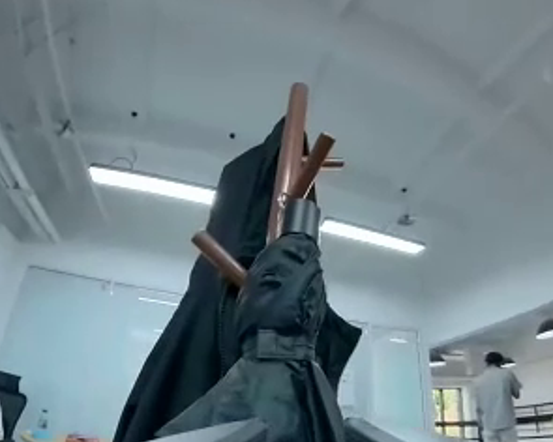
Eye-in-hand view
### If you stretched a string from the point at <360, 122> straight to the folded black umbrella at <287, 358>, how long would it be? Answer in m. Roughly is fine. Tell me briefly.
It's about 3.1 meters.

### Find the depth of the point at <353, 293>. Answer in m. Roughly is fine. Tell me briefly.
4.0 meters or so.

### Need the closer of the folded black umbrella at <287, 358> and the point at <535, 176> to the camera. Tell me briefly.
The folded black umbrella at <287, 358> is closer.

